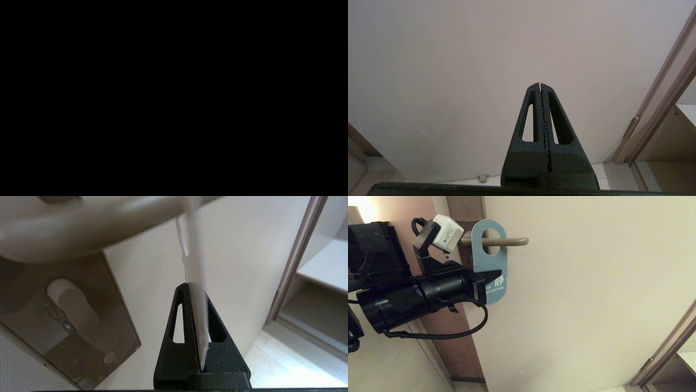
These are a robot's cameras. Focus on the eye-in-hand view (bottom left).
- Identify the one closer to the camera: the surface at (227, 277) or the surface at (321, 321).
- The surface at (227, 277) is nearer the lens.
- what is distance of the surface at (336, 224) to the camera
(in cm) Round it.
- Its depth is about 102 cm.
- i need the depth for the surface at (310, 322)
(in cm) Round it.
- 111 cm.
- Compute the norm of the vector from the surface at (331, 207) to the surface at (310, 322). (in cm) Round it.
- They're about 66 cm apart.
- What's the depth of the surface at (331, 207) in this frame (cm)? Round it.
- Looks like 83 cm.
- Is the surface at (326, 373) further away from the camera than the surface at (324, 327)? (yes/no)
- no
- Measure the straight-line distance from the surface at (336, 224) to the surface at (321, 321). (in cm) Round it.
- Looks like 58 cm.
